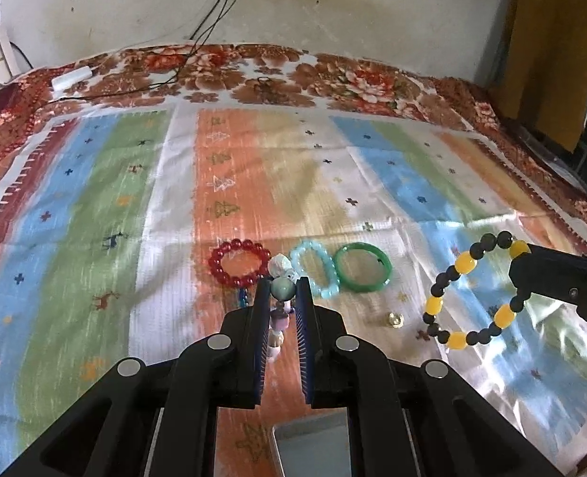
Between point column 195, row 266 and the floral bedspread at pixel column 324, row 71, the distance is 0.812 metres.
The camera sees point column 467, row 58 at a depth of 0.968 metres.
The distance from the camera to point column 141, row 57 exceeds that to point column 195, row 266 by 0.410 metres.
